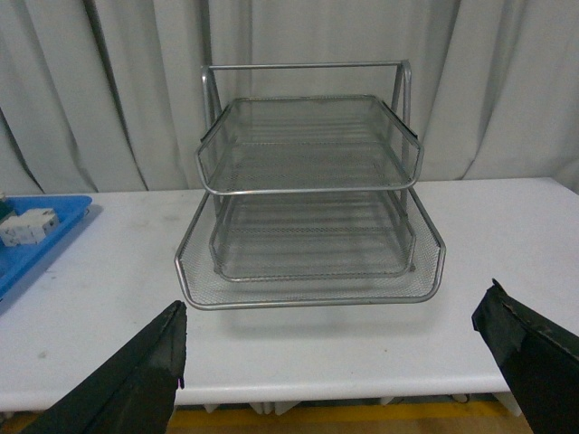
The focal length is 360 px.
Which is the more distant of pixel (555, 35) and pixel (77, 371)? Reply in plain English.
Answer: Pixel (555, 35) is the farther one.
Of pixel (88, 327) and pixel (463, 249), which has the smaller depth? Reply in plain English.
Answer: That's pixel (88, 327).
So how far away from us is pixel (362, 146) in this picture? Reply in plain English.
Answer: It's roughly 66.3 centimetres from the lens.
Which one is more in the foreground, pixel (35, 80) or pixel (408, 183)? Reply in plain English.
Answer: pixel (408, 183)
